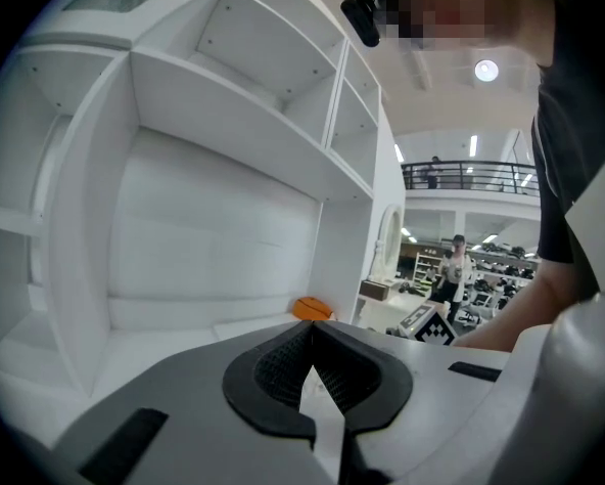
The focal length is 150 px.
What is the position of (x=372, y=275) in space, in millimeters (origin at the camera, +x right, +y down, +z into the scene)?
(568, 269, 1169)

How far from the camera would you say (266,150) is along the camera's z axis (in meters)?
0.347

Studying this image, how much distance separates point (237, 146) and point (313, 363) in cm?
44.2

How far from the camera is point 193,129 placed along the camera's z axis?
267mm

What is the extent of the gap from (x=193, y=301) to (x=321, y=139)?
0.529 meters

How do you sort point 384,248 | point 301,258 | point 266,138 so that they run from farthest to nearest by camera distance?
point 384,248 → point 301,258 → point 266,138

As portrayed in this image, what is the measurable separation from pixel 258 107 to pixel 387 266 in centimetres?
159.0

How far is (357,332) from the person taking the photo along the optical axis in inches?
3.45

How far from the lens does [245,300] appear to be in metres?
0.475

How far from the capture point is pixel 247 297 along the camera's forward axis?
19.11 inches

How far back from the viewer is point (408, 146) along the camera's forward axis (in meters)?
3.570

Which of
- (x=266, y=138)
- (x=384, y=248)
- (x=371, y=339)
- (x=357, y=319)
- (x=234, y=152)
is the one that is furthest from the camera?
(x=384, y=248)

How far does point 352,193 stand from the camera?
512 millimetres

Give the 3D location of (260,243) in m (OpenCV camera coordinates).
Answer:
(-0.143, 0.001, 0.511)

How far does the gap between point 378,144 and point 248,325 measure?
0.805 meters

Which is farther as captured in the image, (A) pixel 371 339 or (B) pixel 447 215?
(B) pixel 447 215

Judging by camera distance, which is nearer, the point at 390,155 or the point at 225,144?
the point at 225,144

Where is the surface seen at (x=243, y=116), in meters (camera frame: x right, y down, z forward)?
(-0.109, -0.232, 0.231)

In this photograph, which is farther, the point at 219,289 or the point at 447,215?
the point at 447,215

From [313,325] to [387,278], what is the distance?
1509 mm

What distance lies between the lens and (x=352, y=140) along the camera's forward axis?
1.927ft

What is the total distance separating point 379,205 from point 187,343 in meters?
1.394

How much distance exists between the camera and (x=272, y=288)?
553 mm
